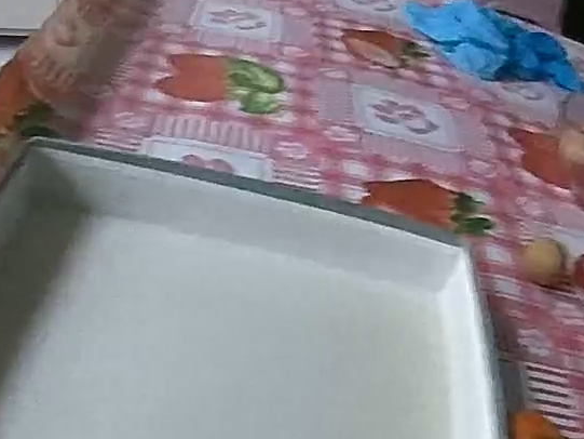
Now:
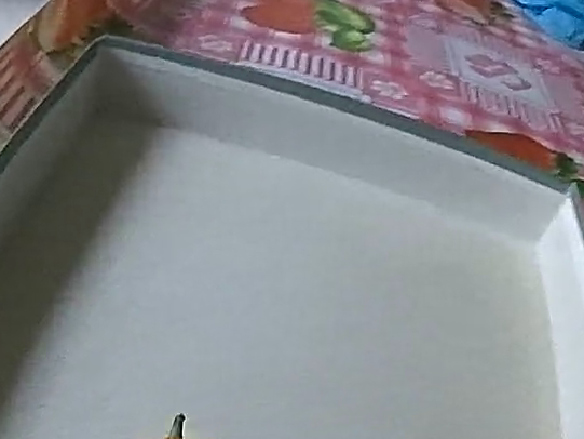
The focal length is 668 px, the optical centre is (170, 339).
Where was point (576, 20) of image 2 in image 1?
[488, 52]
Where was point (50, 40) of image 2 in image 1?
out of view
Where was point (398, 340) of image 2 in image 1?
[286, 392]
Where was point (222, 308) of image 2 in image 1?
[130, 377]
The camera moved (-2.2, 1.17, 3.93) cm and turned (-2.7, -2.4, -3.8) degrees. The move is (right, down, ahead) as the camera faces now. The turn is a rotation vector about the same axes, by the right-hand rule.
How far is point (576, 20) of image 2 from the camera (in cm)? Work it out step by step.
Match in image 1: (488, 52)
Lens distortion: too large to triangulate
Depth by eye: about 42.9 cm
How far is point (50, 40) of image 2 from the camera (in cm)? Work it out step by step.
Match in image 1: out of view, so can't triangulate
Depth by eye: about 27.8 cm
